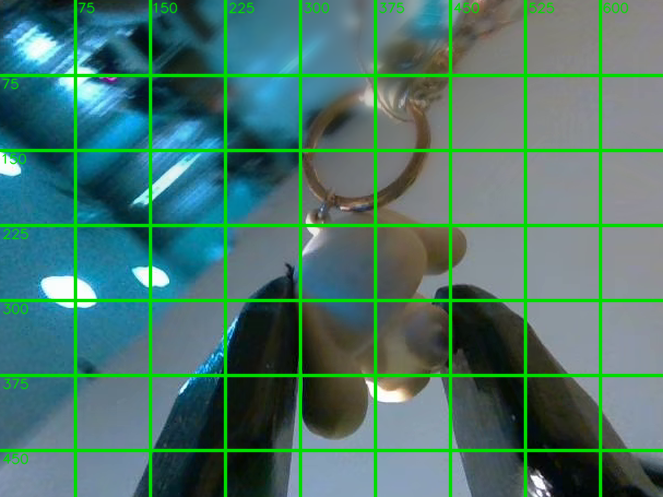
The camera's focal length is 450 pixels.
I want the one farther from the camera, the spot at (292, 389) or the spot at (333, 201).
the spot at (333, 201)
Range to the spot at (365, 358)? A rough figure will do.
9 cm
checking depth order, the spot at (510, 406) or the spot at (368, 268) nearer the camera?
the spot at (510, 406)
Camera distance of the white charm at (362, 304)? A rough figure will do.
9 cm
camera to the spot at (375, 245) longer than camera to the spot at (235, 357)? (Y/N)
Y
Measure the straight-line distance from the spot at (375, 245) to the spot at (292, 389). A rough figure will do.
3 cm
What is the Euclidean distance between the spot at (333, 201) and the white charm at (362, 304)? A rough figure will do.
3 cm
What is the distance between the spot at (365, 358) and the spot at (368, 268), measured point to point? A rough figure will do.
2 cm
